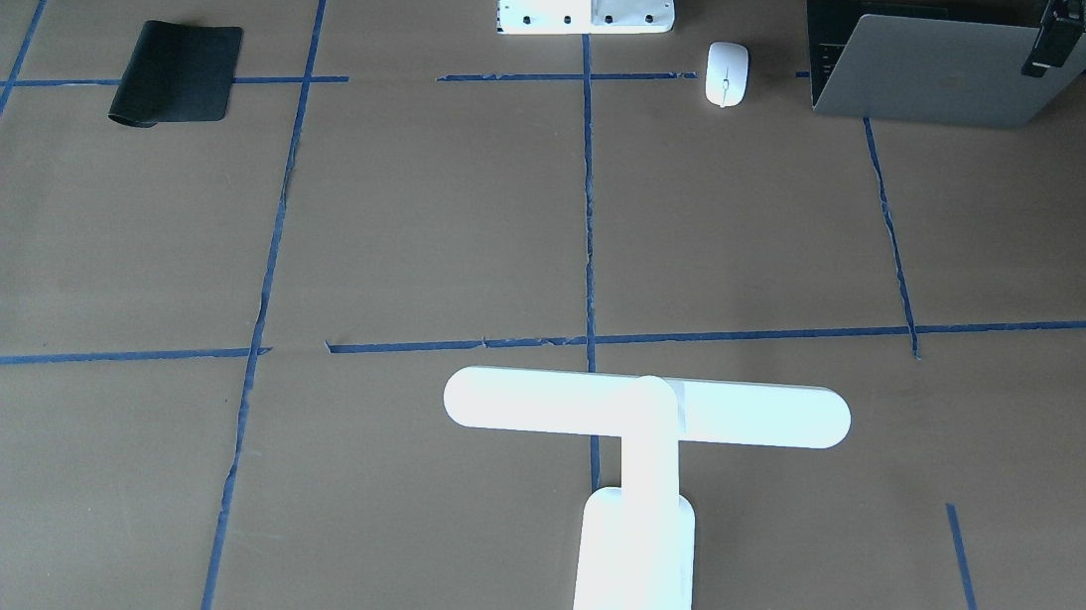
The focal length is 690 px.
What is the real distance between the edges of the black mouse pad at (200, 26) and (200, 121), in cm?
16.0
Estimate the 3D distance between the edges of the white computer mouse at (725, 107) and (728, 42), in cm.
11.0
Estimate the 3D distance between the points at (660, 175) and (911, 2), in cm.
51.8
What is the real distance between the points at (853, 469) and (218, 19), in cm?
107.6
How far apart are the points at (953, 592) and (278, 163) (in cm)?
96.9
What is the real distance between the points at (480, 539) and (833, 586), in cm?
38.2
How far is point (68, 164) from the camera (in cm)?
90.1
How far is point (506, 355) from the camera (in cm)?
82.2
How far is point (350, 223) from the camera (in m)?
0.883
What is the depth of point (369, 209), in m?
0.890
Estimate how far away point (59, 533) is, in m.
0.725
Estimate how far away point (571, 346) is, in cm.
83.1
